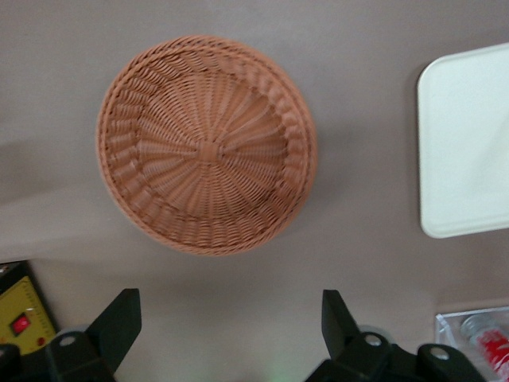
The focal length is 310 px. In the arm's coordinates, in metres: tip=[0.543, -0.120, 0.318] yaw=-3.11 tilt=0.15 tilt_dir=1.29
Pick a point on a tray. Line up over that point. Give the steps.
Tray: pixel (460, 142)
Where the gripper would land: (256, 168)
Error right in the picture: about 0.294 m
Error up in the picture: about 0.034 m
Picture right, in the arm's axes = (cos(yaw), sin(yaw)) = (cos(-3.11), sin(-3.11)) = (-1.000, -0.032)
Picture up, in the arm's axes = (-sin(yaw), cos(yaw)) = (0.032, -1.000)
Move = error right * picture right + error up * picture up = 0.294 * (-1.000, -0.032) + 0.034 * (0.032, -1.000) = (-0.293, -0.043) m
Goal = tip + move = (0.543, -0.120) + (-0.293, -0.043) = (0.250, -0.163) m
Distance to move = sqrt((-0.293)^2 + (-0.043)^2) = 0.296 m
Lined up already (within 0.02 m)? 0.296 >= 0.02, so no
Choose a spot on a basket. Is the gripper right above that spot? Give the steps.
Basket: pixel (206, 142)
Where the gripper would land: (256, 168)
Error right in the picture: about -0.072 m
Error up in the picture: about 0.037 m
Picture right, in the arm's axes = (cos(yaw), sin(yaw)) = (cos(-3.11), sin(-3.11)) = (-1.000, -0.032)
Picture up, in the arm's axes = (-sin(yaw), cos(yaw)) = (0.032, -1.000)
Move = error right * picture right + error up * picture up = -0.072 * (-1.000, -0.032) + 0.037 * (0.032, -1.000) = (0.073, -0.035) m
Goal = tip + move = (0.543, -0.120) + (0.073, -0.035) = (0.616, -0.155) m
Distance to move = sqrt(0.073^2 + (-0.035)^2) = 0.081 m
Lined up (within 0.02 m)? 0.081 >= 0.02, so no
